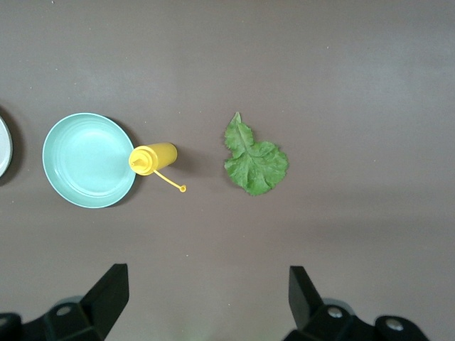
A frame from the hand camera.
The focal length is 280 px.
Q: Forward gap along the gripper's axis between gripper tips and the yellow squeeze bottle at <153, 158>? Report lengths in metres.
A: 0.277 m
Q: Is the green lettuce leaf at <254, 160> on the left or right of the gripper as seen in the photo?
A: right
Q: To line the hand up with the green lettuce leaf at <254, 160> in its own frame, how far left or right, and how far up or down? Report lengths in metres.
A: right: 0.067 m / up: 0.037 m
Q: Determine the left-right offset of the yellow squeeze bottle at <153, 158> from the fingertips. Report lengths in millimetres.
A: left: 106 mm
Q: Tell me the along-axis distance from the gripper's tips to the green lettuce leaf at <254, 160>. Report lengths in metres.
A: 0.405 m
